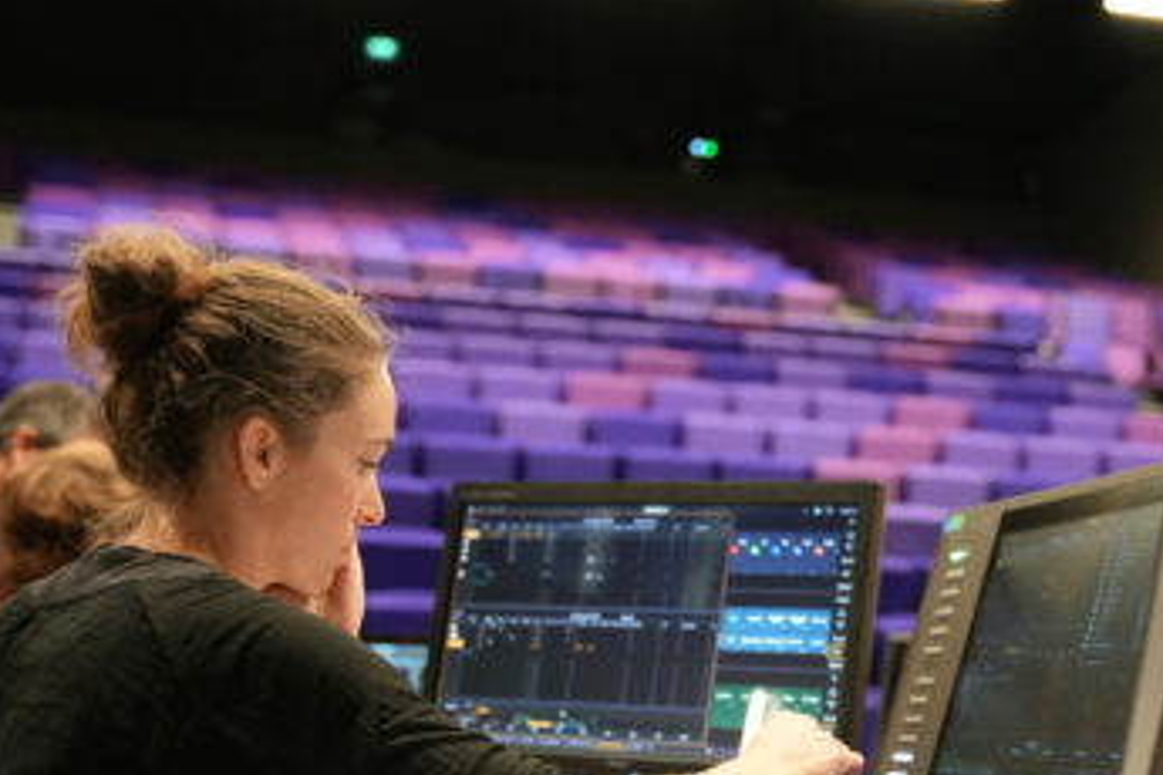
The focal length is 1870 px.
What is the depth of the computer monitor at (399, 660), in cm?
223.6
